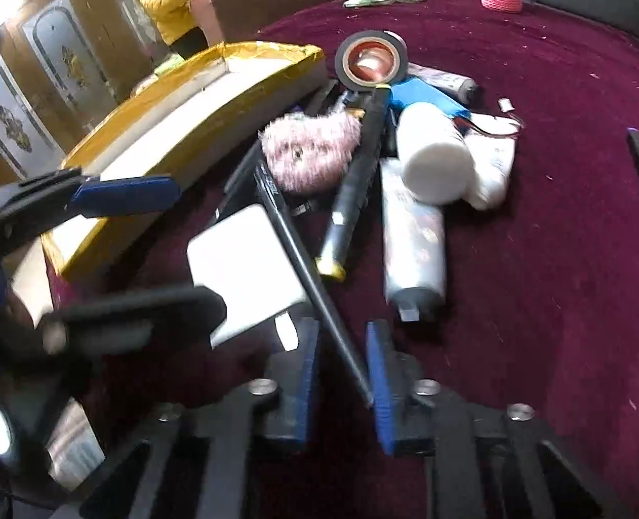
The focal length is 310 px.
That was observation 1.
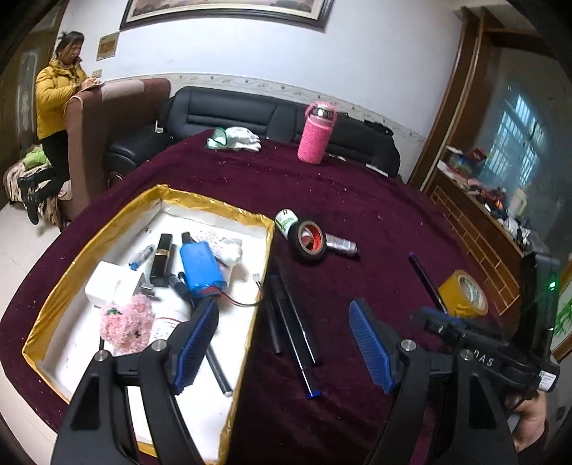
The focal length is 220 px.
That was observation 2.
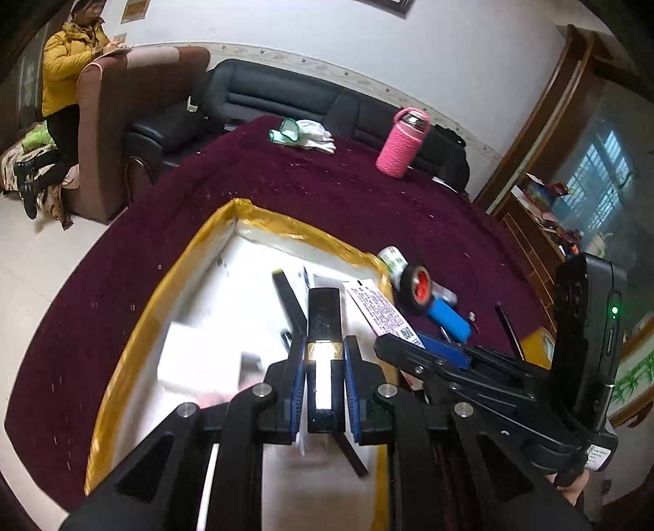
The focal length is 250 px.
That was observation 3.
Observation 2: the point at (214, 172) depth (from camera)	46 cm
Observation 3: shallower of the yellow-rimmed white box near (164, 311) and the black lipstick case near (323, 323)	The black lipstick case
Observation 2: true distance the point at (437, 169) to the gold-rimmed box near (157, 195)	172 cm
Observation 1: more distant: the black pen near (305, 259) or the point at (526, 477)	The black pen near (305, 259)
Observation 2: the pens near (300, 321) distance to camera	22 cm
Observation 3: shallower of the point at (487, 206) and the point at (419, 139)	The point at (419, 139)
